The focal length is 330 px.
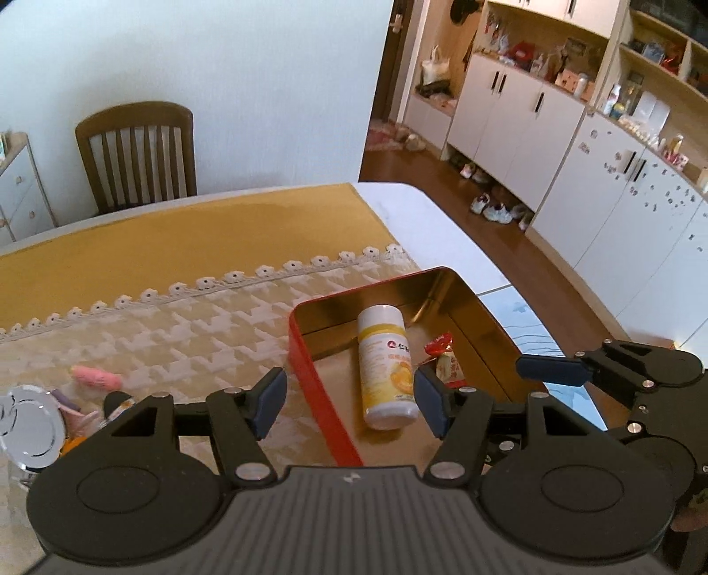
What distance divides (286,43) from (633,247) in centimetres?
183.7

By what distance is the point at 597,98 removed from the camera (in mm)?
1188

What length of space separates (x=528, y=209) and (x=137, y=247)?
7.202ft

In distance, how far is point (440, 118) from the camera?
92.77 inches

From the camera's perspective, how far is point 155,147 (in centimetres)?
82.8

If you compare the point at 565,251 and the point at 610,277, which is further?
the point at 565,251

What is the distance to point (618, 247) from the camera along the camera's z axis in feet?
4.403

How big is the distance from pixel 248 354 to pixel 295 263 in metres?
0.135

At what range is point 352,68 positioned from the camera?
0.990 metres

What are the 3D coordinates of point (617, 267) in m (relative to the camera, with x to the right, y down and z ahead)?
(1.453, -0.156, 1.376)

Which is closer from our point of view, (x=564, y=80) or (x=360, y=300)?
(x=360, y=300)

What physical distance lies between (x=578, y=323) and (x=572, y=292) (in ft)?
0.823

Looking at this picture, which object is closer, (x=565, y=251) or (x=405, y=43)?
(x=565, y=251)

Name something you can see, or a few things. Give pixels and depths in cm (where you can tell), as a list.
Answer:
- silver round lid (29, 425)
- red tin (325, 403): 23.2 cm
- yellow label (385, 367): 26.8 cm
- red-wrapped candy (445, 354): 30.9 cm

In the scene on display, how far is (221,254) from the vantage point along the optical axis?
0.390 meters

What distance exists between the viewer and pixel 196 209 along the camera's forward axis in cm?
44.1

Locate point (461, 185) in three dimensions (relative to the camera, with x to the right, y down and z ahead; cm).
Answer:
(81.2, -81.3, 225.7)

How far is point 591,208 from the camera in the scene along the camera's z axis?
144.2 cm
